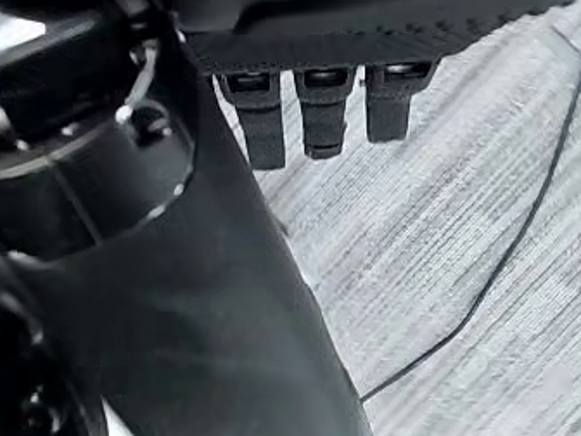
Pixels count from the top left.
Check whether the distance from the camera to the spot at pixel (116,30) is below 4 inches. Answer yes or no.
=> Yes.
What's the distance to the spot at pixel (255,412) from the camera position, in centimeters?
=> Somewhere near 8.2 centimeters.
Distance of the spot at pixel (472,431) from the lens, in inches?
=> Depth: 24.8 inches.
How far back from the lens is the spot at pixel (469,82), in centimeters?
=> Somewhere near 58.7 centimeters.
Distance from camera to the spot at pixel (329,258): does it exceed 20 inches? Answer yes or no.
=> Yes.
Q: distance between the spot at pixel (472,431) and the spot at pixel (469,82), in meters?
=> Around 0.398 meters.
